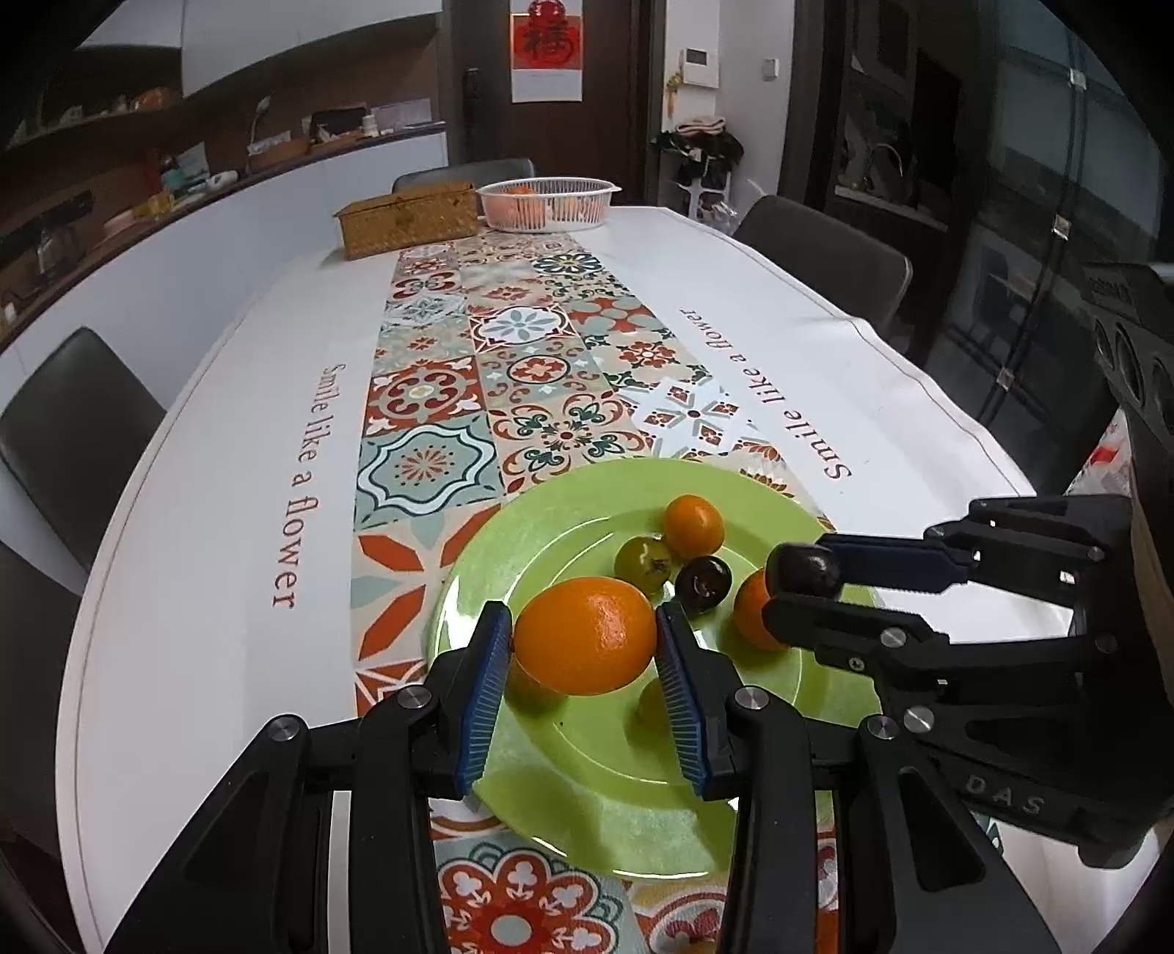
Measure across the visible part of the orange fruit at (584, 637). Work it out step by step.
Physical span: about 3.0 cm
Edges: (584, 577), (584, 695)
Apparent span = 695 - 577 = 118 px
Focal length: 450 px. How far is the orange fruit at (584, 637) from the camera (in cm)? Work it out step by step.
Distance from the camera = focal length * physical span / apparent span = 450 * 3.0 / 118 = 11.4 cm
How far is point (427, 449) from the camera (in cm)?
30.2
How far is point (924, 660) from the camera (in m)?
0.076
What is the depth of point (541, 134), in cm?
158.7
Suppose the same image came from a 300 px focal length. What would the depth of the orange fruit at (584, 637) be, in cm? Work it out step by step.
Distance from the camera = focal length * physical span / apparent span = 300 * 3.0 / 118 = 7.6 cm
